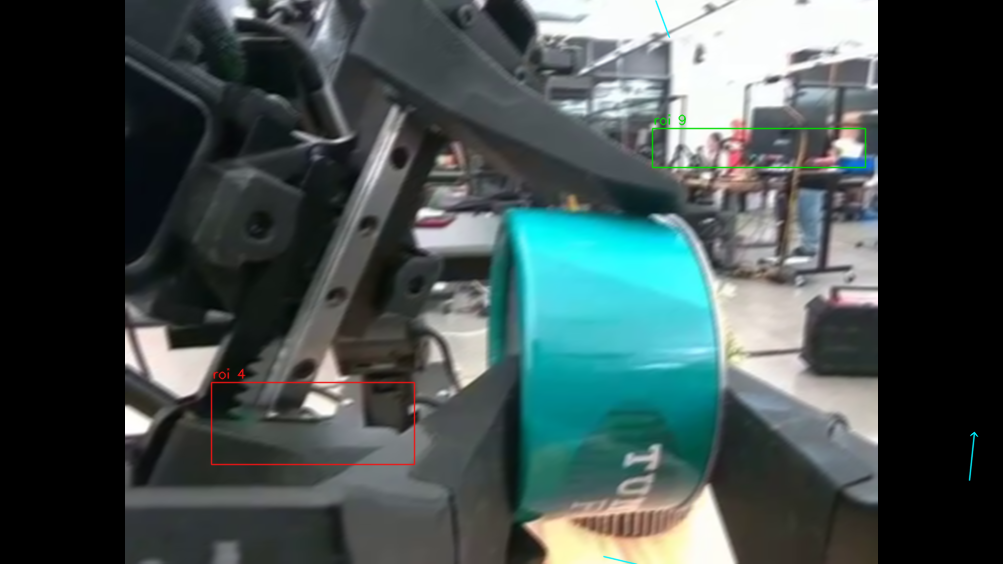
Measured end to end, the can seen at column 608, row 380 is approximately 5 cm.
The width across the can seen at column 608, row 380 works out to 3 cm.
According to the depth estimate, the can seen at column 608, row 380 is 9 cm from the camera.
